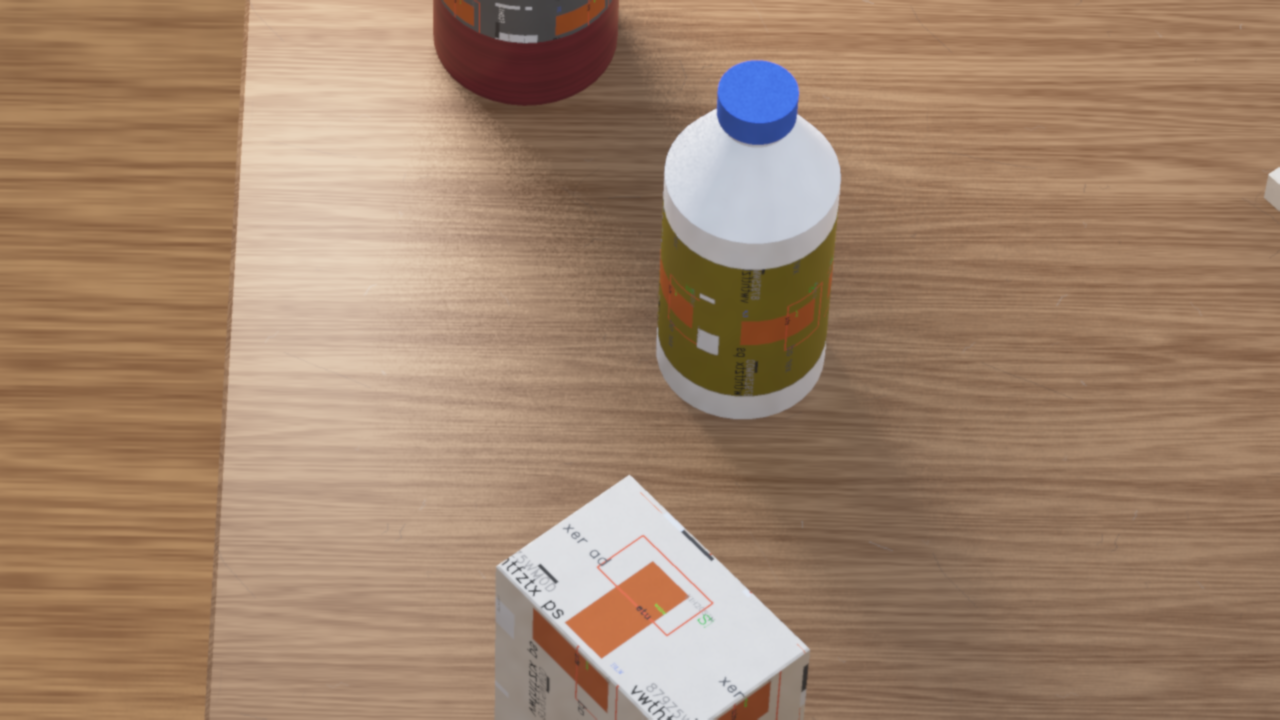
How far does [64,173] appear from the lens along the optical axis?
2.988 metres

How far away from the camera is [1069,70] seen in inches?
85.98

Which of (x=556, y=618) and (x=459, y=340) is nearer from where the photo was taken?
(x=556, y=618)

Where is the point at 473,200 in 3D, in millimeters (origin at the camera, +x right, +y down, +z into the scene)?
(-67, -64, 2136)

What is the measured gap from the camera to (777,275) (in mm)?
2003

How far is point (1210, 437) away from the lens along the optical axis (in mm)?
2075

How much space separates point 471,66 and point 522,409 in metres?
0.162

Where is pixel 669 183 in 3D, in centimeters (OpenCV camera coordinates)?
(1.1, -6.6, 199.8)

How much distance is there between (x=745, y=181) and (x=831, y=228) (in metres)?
0.050

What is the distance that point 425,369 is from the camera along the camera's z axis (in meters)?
2.085

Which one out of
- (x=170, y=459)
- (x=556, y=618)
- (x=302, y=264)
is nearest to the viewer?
(x=556, y=618)

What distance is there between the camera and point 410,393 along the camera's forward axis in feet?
6.816

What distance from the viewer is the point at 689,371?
206.2 cm

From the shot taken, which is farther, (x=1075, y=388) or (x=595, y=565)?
(x=1075, y=388)

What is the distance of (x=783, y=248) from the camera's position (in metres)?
1.990

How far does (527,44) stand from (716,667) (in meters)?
0.412

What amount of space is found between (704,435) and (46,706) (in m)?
0.798
